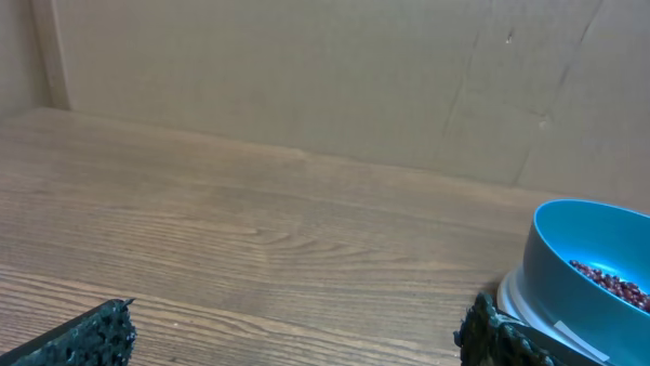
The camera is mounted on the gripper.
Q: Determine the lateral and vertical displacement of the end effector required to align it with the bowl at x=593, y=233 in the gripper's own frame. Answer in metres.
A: right 0.283 / down 0.111
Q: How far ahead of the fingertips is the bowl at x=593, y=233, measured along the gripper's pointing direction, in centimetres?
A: 22.0
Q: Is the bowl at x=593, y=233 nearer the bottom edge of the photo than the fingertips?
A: no
